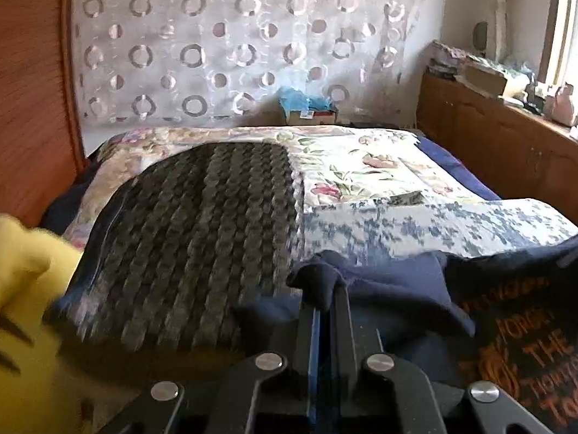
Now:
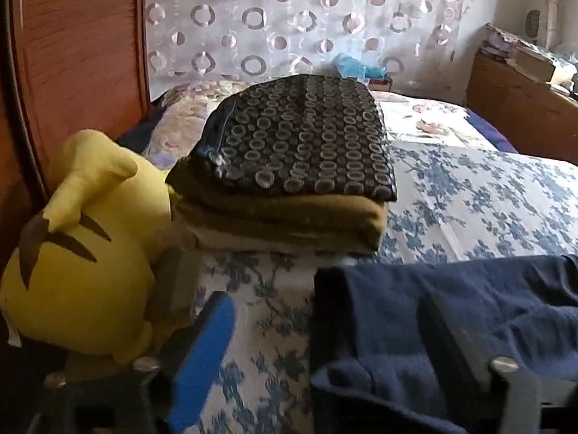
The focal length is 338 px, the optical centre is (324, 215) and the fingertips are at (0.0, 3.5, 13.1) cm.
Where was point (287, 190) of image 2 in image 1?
[159, 353]
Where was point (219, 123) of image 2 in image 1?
[98, 239]
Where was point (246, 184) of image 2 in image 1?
[113, 347]
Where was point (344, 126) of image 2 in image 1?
[245, 224]
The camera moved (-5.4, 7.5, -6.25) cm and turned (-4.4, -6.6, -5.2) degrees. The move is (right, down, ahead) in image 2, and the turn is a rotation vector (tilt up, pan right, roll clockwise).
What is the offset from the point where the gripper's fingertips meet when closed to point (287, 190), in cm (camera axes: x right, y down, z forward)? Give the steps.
In image 1: (159, 353)
Lens distortion: too large to triangulate
Depth ≈ 24.7 cm
Right of the camera = (x − centre x) × depth / focal length = (287 − 324) × 24.7 / 338 = -2.7 cm
Down from the camera = (y − centre y) × depth / focal length = (190 − 215) × 24.7 / 338 = -1.8 cm
From the fingertips = (right, down, depth) − fingertips = (-2.7, -1.8, 24.7) − (0.0, 3.5, 13.1) = (-2.7, -5.3, 11.6) cm
Between the fingers? no
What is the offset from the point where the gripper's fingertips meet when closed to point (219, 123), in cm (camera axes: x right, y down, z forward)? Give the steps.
In image 1: (98, 239)
Lens distortion: too large to triangulate
Depth ≈ 32.7 cm
Right of the camera ≈ -10.9 cm
Down from the camera ≈ -9.5 cm
From the fingertips = (right, down, depth) − fingertips = (-10.9, -9.5, 32.7) − (0.0, 3.5, 13.1) = (-10.9, -13.0, 19.6) cm
Between the fingers? no
